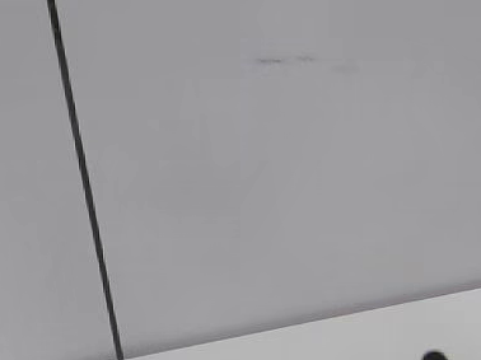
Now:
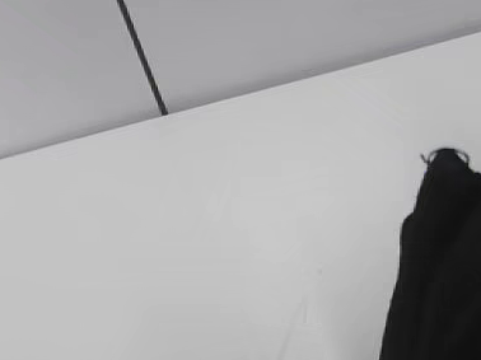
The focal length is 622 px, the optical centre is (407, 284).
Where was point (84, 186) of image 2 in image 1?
out of view
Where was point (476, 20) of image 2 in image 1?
[415, 293]
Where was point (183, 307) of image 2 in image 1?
out of view
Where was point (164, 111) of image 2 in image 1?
[120, 356]
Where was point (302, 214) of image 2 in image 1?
out of view
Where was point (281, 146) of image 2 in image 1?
out of view
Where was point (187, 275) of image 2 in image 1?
out of view
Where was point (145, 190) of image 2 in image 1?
out of view
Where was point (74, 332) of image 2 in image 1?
out of view
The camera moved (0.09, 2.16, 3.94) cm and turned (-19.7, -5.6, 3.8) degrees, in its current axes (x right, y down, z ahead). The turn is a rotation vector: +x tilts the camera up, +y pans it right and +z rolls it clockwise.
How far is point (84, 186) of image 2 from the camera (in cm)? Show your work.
Match in image 1: out of view, so can't triangulate
Depth by eye ~ 38.1 cm
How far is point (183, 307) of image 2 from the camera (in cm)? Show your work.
Match in image 1: out of view, so can't triangulate
Depth by eye ~ 32.1 cm
